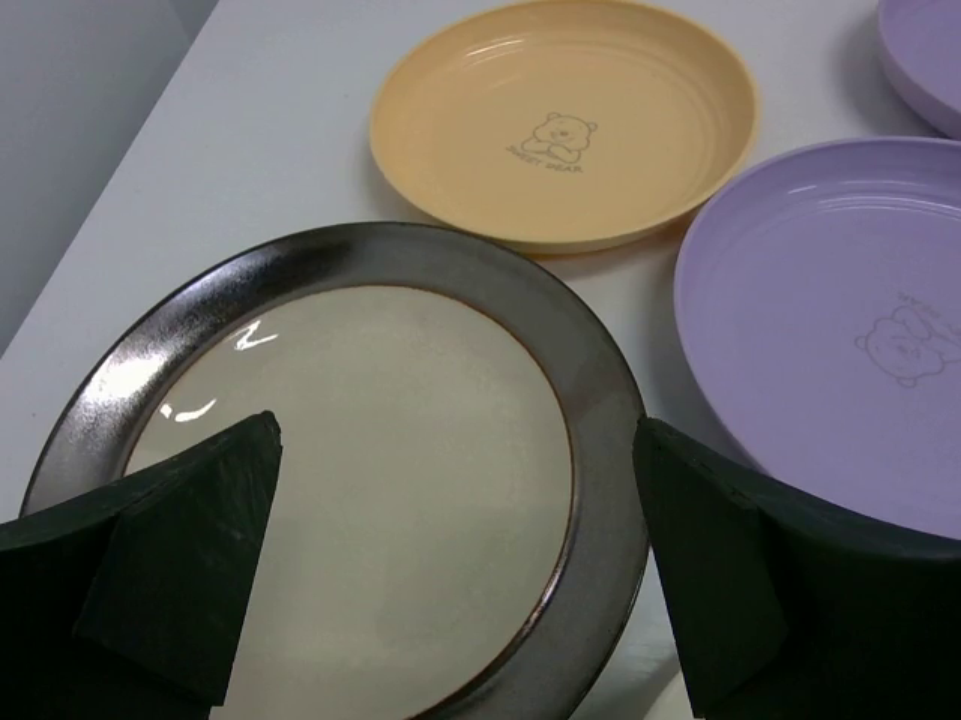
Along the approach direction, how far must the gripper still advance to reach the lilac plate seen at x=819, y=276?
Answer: 4.5 in
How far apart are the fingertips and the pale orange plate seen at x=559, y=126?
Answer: 9.3 in
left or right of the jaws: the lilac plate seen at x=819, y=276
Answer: right
